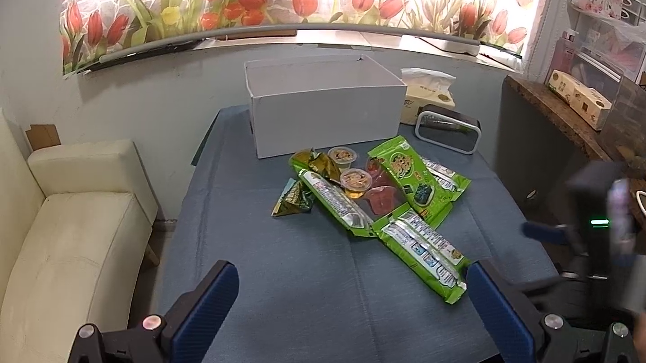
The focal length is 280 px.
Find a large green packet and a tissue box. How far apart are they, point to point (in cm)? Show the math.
Large green packet: pixel (396, 156), depth ≈ 42.0 cm
Tissue box: pixel (418, 97), depth ≈ 57.3 cm
Difference in the image plane ≈ 16.3 cm
Depth difference = 57.3 - 42.0 = 15.3 cm
Total distance = √(difference in the image plane² + depth difference²) = √(16.3² + 15.3²) = 22.4 cm
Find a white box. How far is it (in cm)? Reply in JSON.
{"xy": [323, 101], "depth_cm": 44.9}
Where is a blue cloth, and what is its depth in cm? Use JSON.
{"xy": [328, 320], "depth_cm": 28.1}
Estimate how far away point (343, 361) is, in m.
0.248
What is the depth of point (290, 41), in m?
0.643
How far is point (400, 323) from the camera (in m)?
0.288
